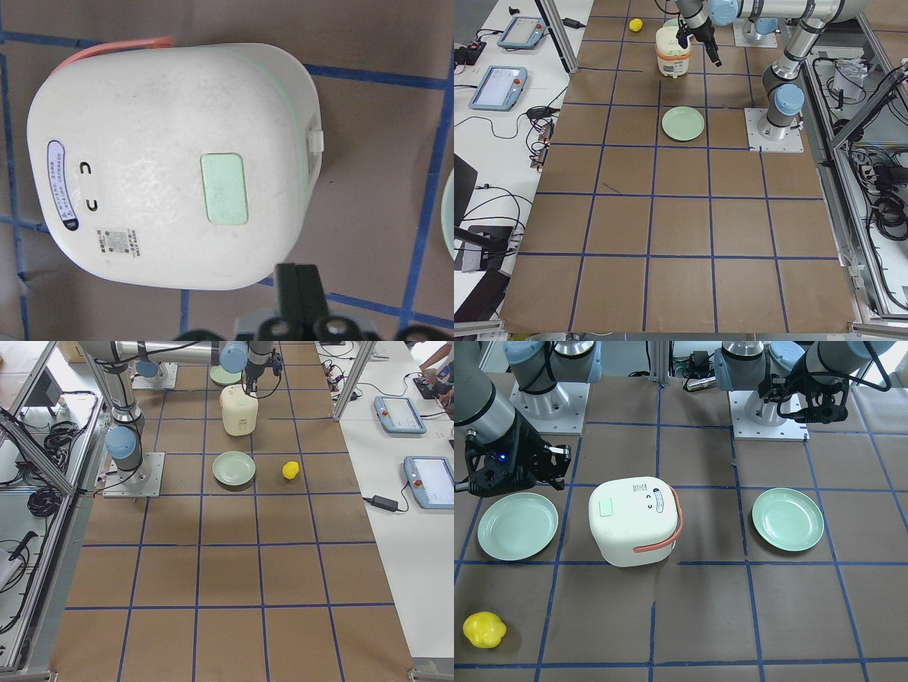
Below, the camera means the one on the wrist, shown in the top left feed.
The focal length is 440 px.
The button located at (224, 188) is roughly 2.5 centimeters across.
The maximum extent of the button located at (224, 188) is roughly 4.5 centimeters.
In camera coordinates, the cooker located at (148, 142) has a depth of 26.5 centimeters.
